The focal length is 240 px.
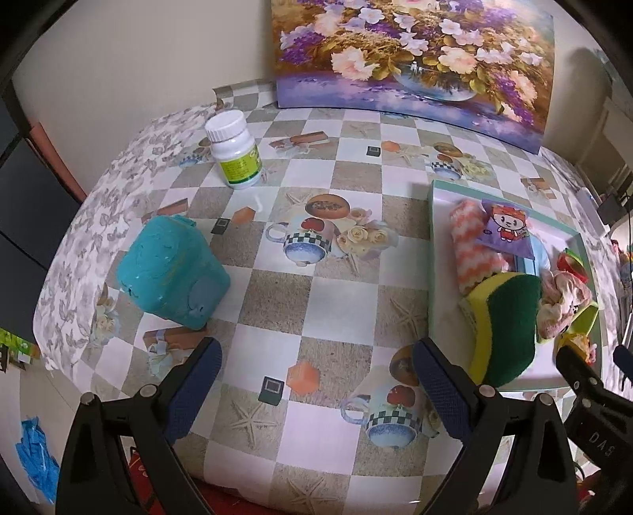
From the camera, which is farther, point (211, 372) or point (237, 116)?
point (237, 116)

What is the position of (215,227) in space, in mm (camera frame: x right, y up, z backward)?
(-126, 55, -283)

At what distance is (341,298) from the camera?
23.1cm

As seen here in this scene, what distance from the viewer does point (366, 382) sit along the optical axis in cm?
19.4

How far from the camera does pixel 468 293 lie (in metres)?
0.204

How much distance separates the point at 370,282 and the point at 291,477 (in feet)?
0.663

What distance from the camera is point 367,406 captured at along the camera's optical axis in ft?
0.603

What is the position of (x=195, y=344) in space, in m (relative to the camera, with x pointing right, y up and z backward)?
(-0.123, -0.074, -0.219)

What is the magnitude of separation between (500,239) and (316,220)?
0.649 ft

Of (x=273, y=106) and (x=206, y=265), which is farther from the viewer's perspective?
(x=273, y=106)

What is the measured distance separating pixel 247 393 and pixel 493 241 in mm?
265

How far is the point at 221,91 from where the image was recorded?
0.427 metres

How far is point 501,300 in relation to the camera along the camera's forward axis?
0.143 metres

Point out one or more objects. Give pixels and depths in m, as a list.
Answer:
- counter (340, 305): 0.228 m

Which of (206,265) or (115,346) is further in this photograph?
(115,346)

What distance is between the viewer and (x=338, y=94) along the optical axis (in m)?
0.373

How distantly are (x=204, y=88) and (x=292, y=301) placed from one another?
617 mm

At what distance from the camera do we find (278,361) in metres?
0.209
